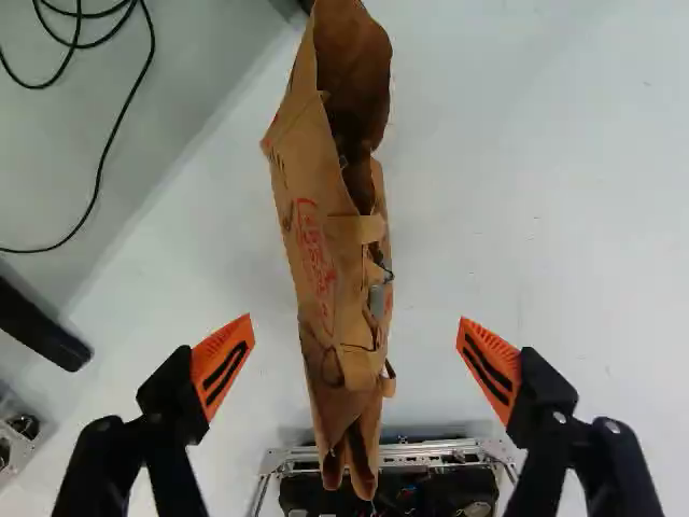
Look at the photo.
Prompt: Estimate depth: the spot at pixel x=368, y=95. Roughly is fine.
Response: 168 mm

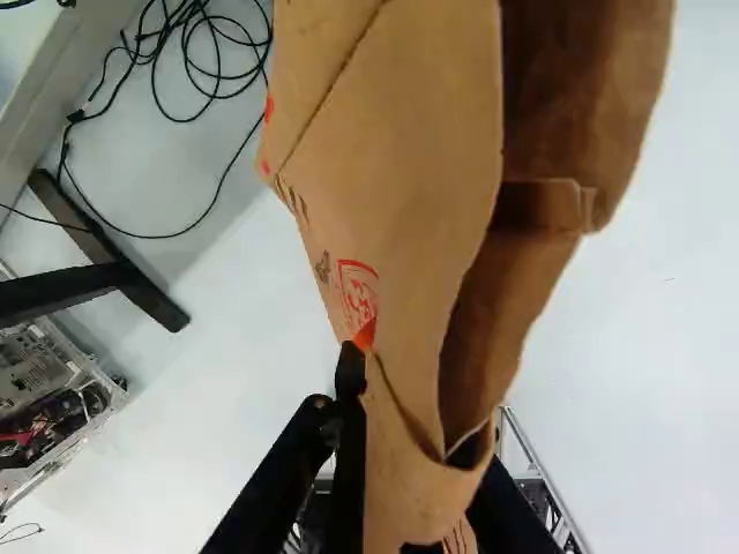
Prompt: Estimate depth: the spot at pixel x=135, y=23. Roughly is fine.
Response: 652 mm

